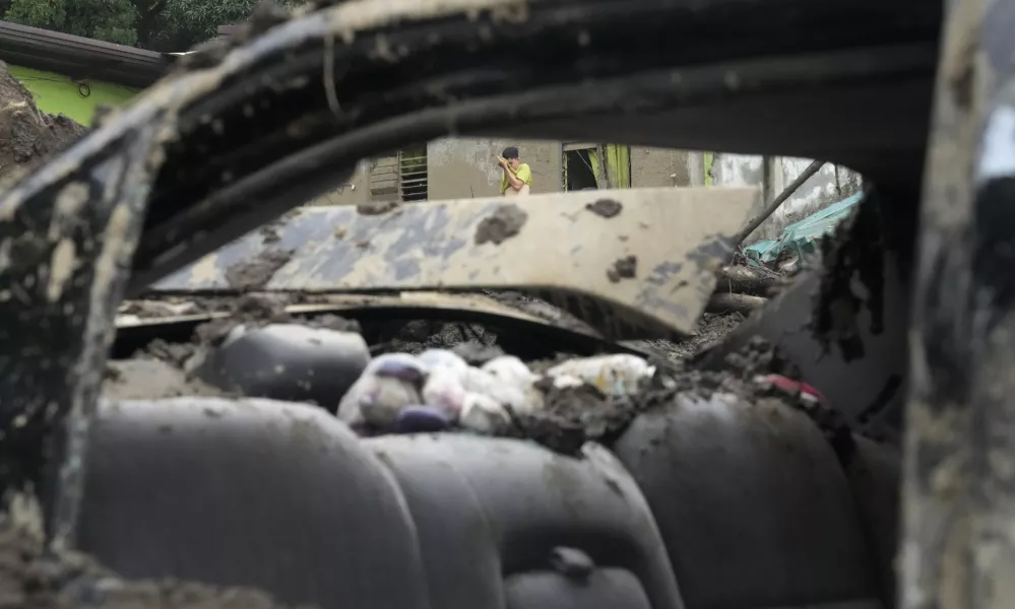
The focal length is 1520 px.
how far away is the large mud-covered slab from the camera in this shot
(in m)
3.70
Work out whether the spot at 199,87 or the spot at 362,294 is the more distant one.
spot at 362,294
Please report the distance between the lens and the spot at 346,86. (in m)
2.42
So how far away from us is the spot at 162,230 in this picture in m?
2.45
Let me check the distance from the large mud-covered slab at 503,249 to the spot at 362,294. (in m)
0.40
